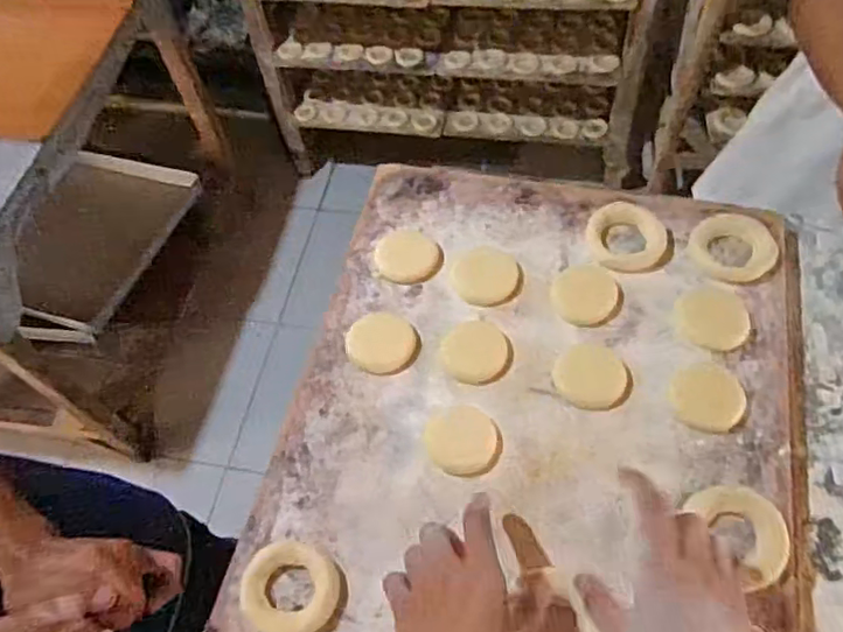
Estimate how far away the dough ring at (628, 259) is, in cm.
66.9
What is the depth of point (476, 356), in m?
0.613
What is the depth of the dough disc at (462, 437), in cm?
59.2
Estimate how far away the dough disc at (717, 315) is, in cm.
61.6
